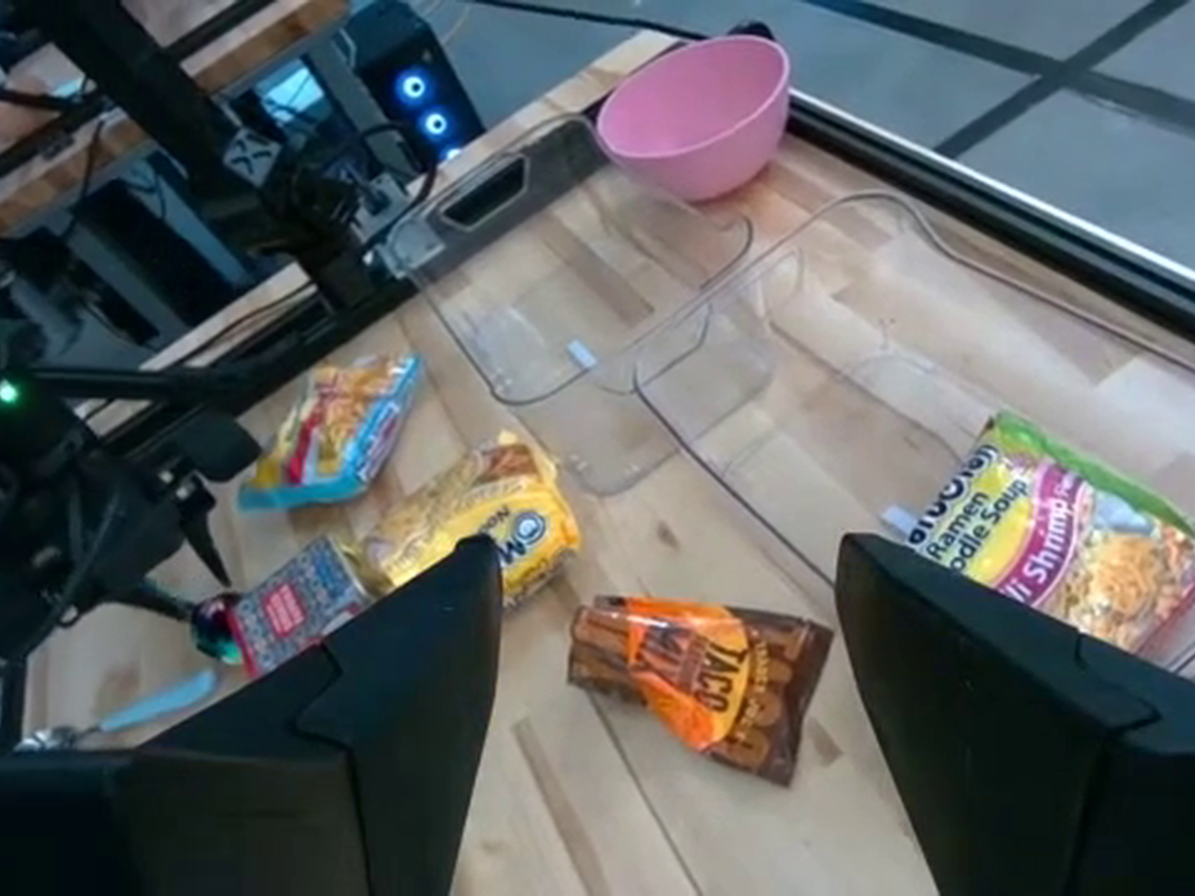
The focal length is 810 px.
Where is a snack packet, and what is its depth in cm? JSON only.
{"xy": [319, 464], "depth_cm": 56.0}
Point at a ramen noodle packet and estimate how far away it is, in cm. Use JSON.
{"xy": [1059, 533], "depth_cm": 33.2}
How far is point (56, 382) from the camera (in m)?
0.62
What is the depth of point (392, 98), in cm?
226.2
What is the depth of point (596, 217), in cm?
68.4
